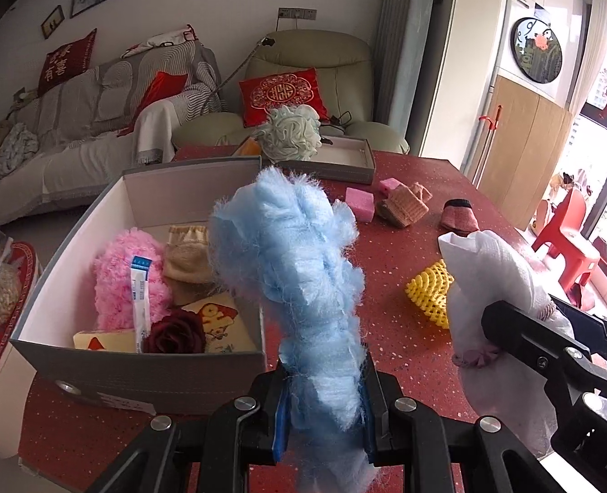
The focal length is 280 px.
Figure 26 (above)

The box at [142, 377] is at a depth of 5.4 inches.
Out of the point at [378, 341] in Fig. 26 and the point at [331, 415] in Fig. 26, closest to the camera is the point at [331, 415] in Fig. 26.
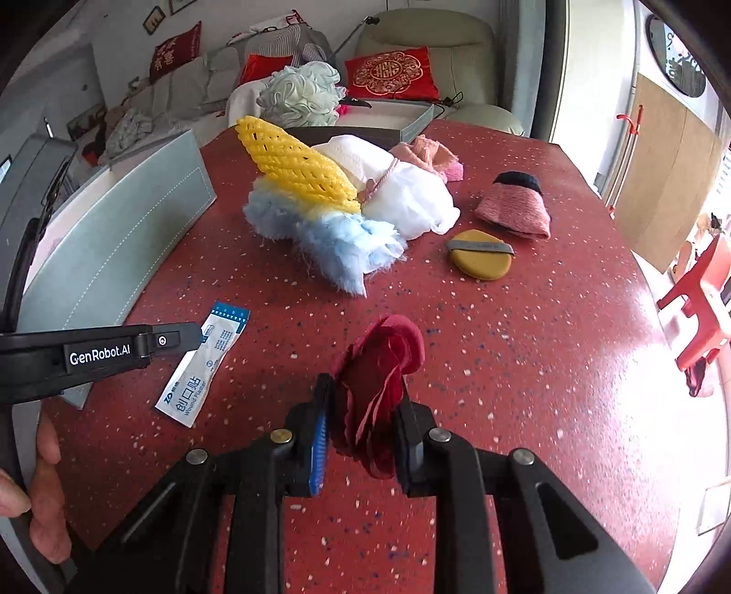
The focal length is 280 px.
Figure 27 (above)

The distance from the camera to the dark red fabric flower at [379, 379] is 3.6 inches.
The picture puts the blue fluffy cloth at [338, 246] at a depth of 6.3 inches.
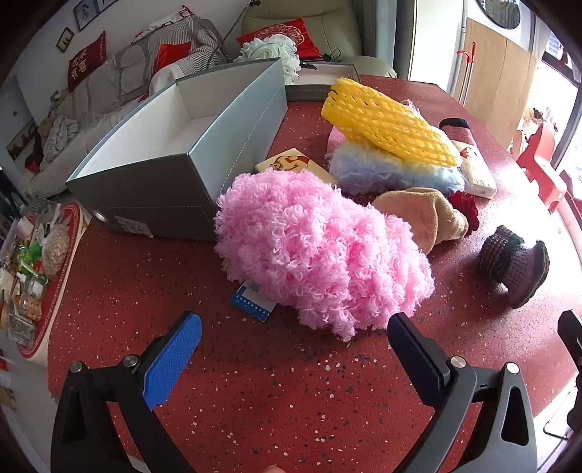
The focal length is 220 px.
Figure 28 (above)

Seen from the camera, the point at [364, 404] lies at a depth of 4.6 inches.
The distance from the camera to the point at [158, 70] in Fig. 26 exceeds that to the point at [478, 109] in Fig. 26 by 7.5 inches.
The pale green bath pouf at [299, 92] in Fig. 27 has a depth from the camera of 11.5 inches.
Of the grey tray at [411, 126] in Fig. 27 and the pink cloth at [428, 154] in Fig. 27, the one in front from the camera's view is the pink cloth.
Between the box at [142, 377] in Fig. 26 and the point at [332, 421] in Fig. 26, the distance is 5.2 inches.
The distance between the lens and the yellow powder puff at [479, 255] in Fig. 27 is 7.5 inches.
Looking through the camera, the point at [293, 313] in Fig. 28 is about 6.4 inches away.
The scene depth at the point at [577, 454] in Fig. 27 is 4.2 inches.
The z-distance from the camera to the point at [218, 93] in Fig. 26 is 62.4 inches.
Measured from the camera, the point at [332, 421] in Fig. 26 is 2.7 inches away.
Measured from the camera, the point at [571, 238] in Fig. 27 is 8.4 inches away.
